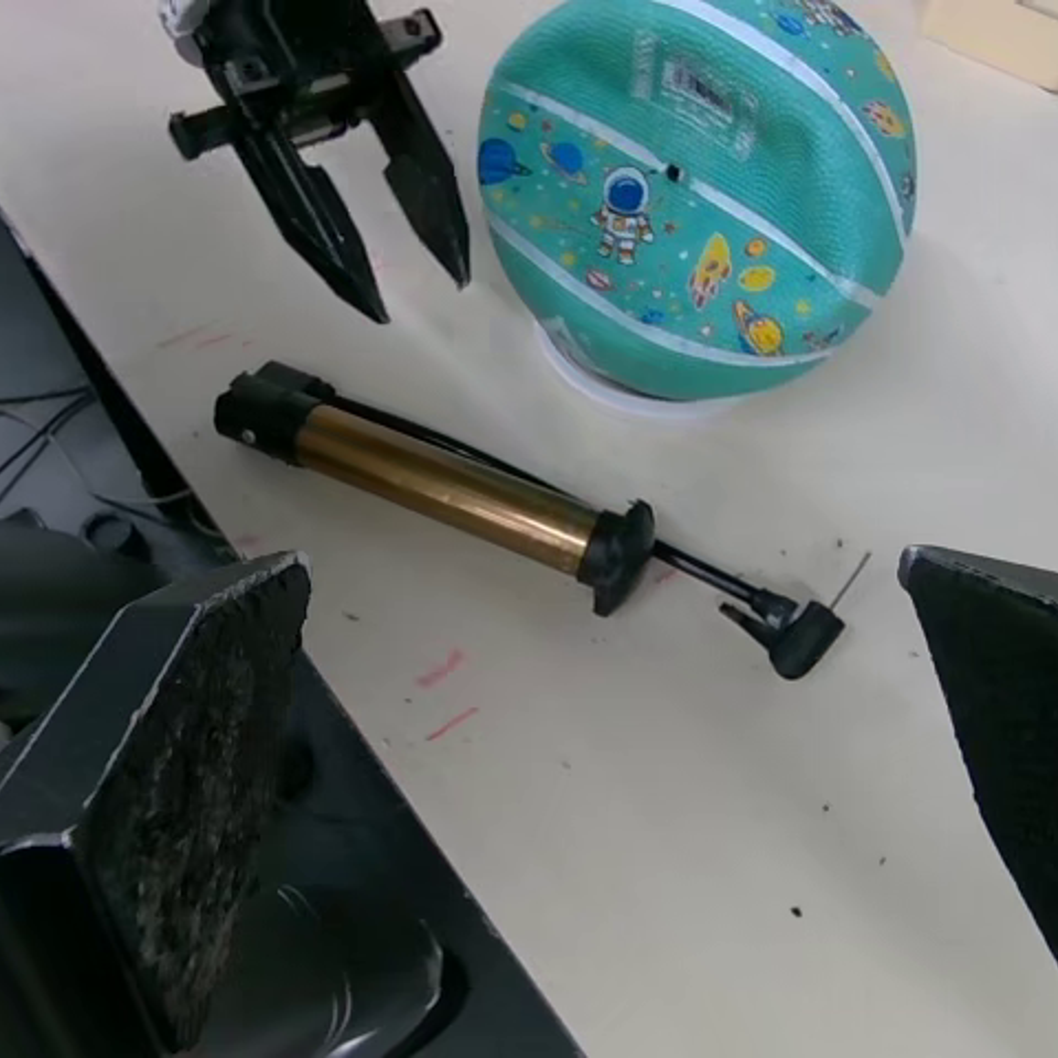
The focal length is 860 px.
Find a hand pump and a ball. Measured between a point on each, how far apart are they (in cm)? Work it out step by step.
Hand pump: pixel (448, 492), depth ≈ 33.4 cm
Ball: pixel (702, 190), depth ≈ 31.9 cm
Gap in the image plane ≈ 14.8 cm
Depth gap = 33.4 − 31.9 = 1.5 cm
Total distance = √(gap in the image plane² + depth gap²) = √(14.8² + 1.5²) = 14.9 cm
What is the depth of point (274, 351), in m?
0.393
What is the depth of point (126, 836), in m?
0.060
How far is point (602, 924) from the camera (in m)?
0.281
